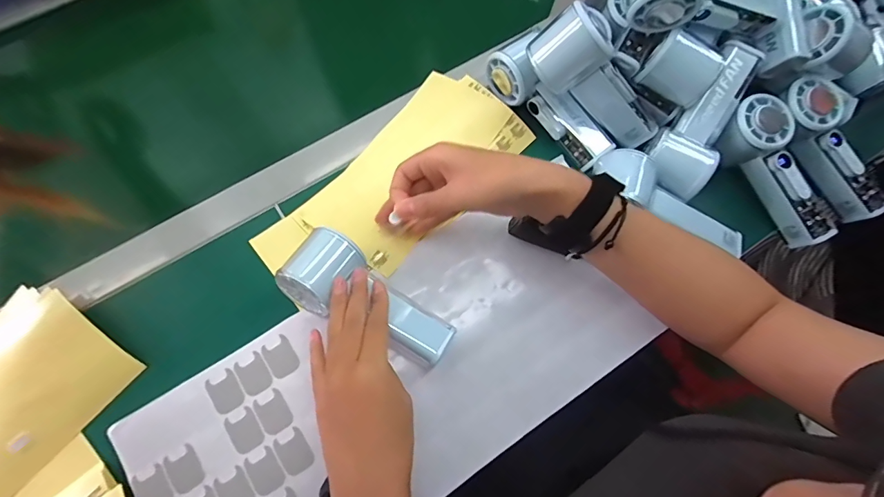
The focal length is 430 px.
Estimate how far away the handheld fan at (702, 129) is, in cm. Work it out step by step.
Opposite edges: (761, 52), (662, 186)
Actual size ≈ 16.5 cm
Size in the image = √((761 - 662)² + (186 - 52)²) = 167 px
Distance from the camera = focal length × actual size / size in the image = 430 × 16.5 / 167 = 42.5 cm
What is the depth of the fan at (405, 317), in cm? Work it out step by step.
Opposite edges: (298, 246), (437, 363)
Actual size ≈ 15.7 cm
Size in the image = √((437 - 298)² + (363 - 246)²) = 182 px
Distance from the camera = focal length × actual size / size in the image = 430 × 15.7 / 182 = 37.1 cm
